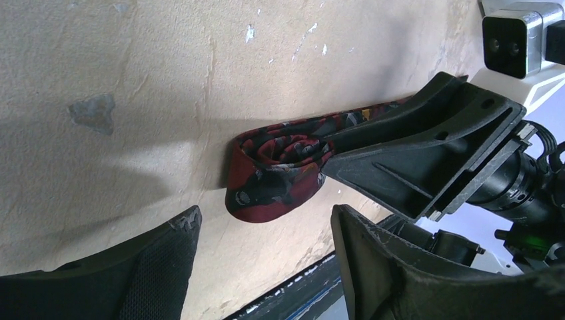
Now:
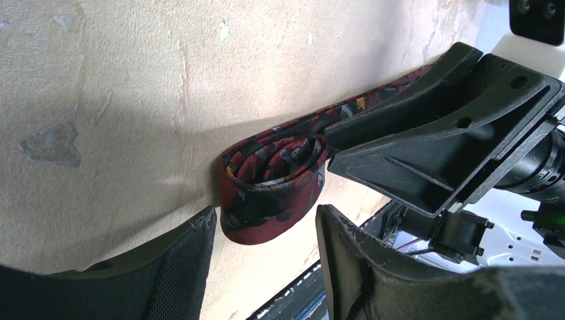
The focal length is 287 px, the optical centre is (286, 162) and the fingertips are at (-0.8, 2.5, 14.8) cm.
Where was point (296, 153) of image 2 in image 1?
[306, 150]
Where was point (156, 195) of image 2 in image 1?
[171, 172]
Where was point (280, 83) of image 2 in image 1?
[293, 86]
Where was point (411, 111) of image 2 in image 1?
[401, 126]
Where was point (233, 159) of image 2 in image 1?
[245, 144]
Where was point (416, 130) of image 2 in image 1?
[401, 140]
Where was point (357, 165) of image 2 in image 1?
[347, 169]
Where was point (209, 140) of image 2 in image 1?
[224, 129]
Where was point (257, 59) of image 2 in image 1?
[275, 62]
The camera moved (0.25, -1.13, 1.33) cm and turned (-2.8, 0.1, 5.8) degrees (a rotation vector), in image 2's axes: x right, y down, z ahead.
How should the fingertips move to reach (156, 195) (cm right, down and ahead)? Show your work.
Same point in image 1: (171, 172)
Lens distortion: small
Without the rotation = (171, 172) rotated by (2.8, -0.1, -5.8) degrees = (171, 170)
Parallax in y = 170 - 195 = -25 px
Pixels from centre = 170 - 162 = 8 px
Depth = (focal length * move down - pixels from centre * move ahead) / parallax = (287 * (-1.13) - 8 * 1.33) / (-25) = (-324.31 - 10.64) / (-25) = -334.95 / (-25) = 13.4 cm
Right of the camera = (x - centre x) * depth / focal length = (156 - 286) * 13.4 / 287 = -6.1 cm
Down from the camera = (y - centre y) * depth / focal length = (195 - 162) * 13.4 / 287 = 1.5 cm
From the fingertips = (right, down, depth) - fingertips = (-6.1, 1.5, 13.4) - (-0.8, 2.5, 14.8) = (-5.3, -1.0, -1.4) cm
If I closed now, would that point be between the fingertips? no
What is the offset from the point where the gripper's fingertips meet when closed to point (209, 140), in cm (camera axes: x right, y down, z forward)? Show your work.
Same point in image 1: (224, 129)
Lens distortion: small
Without the rotation = (224, 129) rotated by (2.8, -0.1, -5.8) degrees = (219, 121)
Parallax in y = 121 - 140 = -19 px
Pixels from centre = 121 - 162 = -41 px
Depth = (focal length * move down - pixels from centre * move ahead) / parallax = (287 * (-1.13) - (-41) * 1.33) / (-19) = (-324.31 - (-54.53)) / (-19) = -269.78 / (-19) = 14.2 cm
Right of the camera = (x - centre x) * depth / focal length = (209 - 286) * 14.2 / 287 = -3.8 cm
Down from the camera = (y - centre y) * depth / focal length = (140 - 162) * 14.2 / 287 = -1.1 cm
From the fingertips = (right, down, depth) - fingertips = (-3.8, -1.1, 14.2) - (-0.8, 2.5, 14.8) = (-3.0, -3.6, -0.6) cm
If I closed now, would that point be between the fingertips? no
